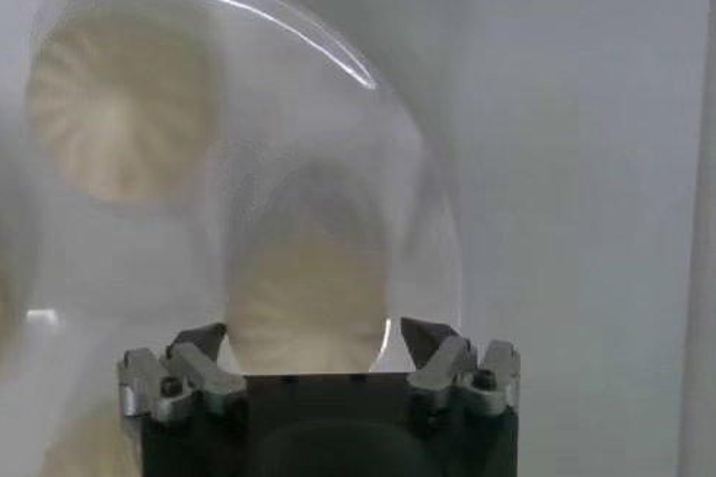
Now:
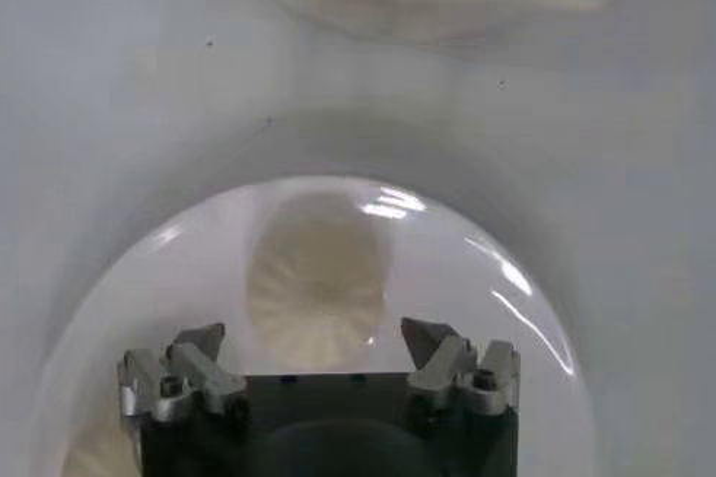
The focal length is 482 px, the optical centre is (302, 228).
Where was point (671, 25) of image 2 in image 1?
out of view
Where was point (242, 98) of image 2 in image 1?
out of view
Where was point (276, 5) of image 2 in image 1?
out of view
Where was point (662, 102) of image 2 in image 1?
out of view
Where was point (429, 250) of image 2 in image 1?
[274, 58]
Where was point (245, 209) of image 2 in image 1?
out of view
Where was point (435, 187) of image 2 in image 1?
out of view
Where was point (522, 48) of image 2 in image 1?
out of view
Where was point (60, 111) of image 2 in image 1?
out of view
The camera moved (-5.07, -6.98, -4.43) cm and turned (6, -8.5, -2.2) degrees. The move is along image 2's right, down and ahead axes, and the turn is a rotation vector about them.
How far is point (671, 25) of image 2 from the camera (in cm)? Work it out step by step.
In image 1: out of view, so can't triangulate
Estimated depth ≈ 32.8 cm
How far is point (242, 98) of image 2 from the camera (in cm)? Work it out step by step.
In image 1: out of view, so can't triangulate
Estimated depth ≈ 29.6 cm
